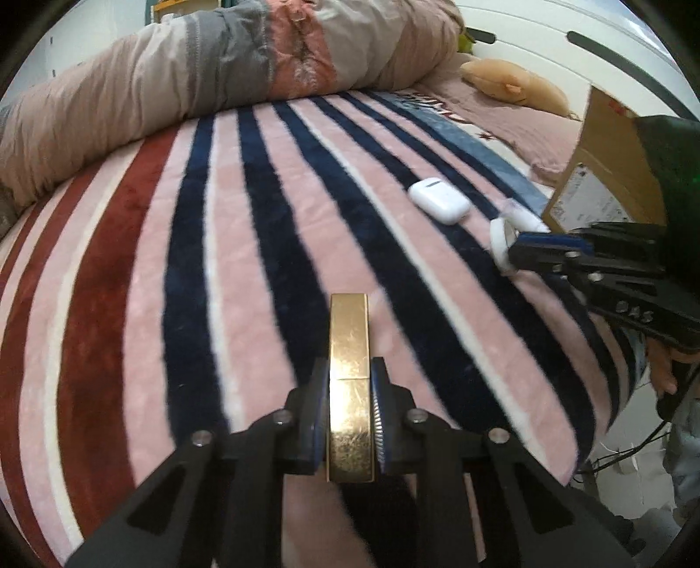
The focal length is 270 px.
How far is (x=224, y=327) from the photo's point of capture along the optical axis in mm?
140

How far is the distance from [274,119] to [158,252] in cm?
30.1

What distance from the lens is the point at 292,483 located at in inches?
3.83

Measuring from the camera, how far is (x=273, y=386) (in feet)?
0.409

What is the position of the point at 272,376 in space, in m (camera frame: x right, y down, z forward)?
(-0.039, 0.041, 0.128)

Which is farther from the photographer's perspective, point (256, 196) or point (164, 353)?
point (256, 196)

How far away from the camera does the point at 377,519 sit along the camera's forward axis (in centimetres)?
9.0

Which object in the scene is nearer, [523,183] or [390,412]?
[390,412]

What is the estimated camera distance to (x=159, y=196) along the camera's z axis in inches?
8.28

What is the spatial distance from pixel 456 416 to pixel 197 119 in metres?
0.549

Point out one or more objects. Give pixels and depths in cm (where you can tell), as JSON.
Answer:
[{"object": "white headboard", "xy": [568, 26]}, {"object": "gold bar-shaped case", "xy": [348, 375], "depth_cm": 11.1}, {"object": "striped blanket", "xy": [131, 284], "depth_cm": 14.8}]

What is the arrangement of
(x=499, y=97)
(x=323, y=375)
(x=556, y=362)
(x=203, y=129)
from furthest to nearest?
(x=499, y=97) > (x=203, y=129) > (x=556, y=362) > (x=323, y=375)

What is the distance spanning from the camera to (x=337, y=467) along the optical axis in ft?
0.297

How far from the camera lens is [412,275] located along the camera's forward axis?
17.5cm

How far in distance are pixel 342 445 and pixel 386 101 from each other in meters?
0.575

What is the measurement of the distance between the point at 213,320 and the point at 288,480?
96 millimetres

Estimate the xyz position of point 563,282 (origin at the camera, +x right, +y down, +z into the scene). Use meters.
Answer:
(0.195, -0.012, 0.186)

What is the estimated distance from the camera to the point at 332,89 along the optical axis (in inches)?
16.77
